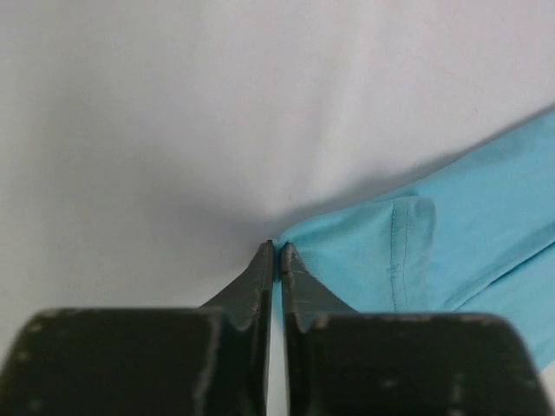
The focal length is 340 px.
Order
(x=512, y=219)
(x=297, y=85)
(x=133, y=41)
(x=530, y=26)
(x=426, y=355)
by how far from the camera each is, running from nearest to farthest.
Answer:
(x=426, y=355) → (x=133, y=41) → (x=297, y=85) → (x=530, y=26) → (x=512, y=219)

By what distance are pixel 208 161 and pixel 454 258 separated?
6.19 inches

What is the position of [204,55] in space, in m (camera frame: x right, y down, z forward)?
(-0.027, -0.056, 0.122)

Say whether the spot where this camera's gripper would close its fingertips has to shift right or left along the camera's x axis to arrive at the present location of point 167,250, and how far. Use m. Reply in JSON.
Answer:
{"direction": "left", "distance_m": 0.042}

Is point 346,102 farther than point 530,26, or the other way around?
point 530,26

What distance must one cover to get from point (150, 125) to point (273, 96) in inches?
1.94

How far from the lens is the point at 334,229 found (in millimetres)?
163

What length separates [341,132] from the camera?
0.503ft

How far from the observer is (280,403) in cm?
17.5

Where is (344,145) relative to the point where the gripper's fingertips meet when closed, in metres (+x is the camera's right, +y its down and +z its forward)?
(0.033, -0.048, 0.006)

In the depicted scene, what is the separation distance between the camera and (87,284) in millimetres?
124

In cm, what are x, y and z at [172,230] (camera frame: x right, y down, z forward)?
(-4.2, 0.8, 13.2)

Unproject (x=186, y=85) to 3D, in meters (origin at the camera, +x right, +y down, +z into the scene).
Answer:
(-0.034, -0.045, 0.122)

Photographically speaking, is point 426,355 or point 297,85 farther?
point 297,85

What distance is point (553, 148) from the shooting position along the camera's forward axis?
209 millimetres

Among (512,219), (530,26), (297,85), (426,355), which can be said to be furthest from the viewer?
(512,219)

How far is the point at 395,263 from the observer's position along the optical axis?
18.2 cm

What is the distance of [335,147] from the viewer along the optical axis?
0.504 ft

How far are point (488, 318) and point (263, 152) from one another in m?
0.116

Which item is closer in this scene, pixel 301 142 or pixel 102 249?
pixel 102 249

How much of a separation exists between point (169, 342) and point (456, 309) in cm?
22.3

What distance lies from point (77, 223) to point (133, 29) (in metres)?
0.069

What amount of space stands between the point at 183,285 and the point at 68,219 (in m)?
0.049

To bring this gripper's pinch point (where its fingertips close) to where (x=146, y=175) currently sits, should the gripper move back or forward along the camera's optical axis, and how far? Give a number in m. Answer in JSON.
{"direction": "back", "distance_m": 0.026}

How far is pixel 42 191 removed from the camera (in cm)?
11.2

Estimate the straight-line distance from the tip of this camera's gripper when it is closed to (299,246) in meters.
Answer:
0.014

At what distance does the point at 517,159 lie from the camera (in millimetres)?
198
